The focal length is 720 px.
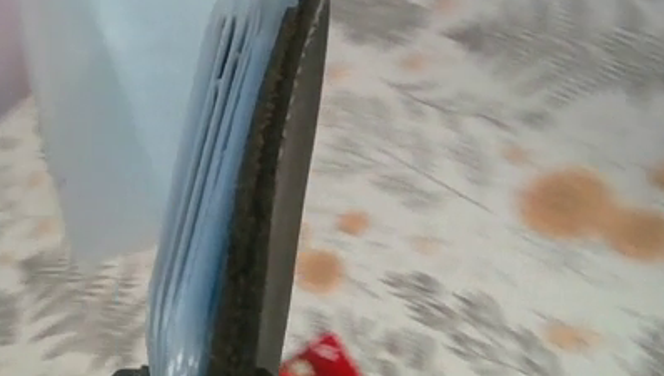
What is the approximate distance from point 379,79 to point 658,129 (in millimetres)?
177

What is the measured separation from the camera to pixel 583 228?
1.363 feet

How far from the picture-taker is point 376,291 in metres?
0.432

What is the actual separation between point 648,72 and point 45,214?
0.441 meters

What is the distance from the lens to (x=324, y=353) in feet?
1.376

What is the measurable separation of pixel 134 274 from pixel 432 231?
0.683 ft

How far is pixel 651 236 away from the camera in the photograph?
0.401m

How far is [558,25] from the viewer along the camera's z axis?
1.641 ft

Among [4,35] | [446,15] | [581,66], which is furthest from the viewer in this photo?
[4,35]

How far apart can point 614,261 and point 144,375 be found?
0.353 meters

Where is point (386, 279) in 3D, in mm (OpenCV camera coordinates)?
(29, 53, 433)

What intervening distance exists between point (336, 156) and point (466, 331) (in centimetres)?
15.3

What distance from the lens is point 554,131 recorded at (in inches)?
17.96

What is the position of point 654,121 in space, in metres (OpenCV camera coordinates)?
(0.176, -0.038, 0.439)

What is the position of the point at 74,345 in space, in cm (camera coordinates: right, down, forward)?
(-17.9, 11.0, 47.9)

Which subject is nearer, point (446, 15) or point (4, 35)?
point (446, 15)

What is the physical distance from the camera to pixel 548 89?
474 mm

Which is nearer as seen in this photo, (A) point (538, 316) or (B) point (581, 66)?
(A) point (538, 316)

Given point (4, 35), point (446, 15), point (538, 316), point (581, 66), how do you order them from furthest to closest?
point (4, 35), point (446, 15), point (581, 66), point (538, 316)

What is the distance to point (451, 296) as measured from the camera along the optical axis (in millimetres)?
416

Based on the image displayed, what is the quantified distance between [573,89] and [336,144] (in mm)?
149

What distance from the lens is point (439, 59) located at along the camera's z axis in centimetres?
51.9
